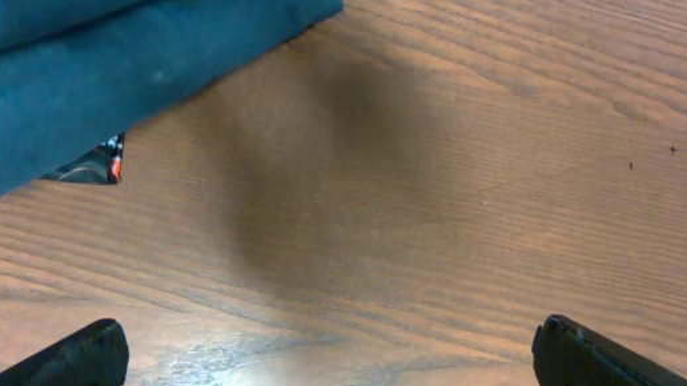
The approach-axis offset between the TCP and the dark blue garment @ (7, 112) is 11.2 cm.
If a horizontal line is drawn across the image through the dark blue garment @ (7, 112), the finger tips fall below it.
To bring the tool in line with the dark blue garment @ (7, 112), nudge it left.
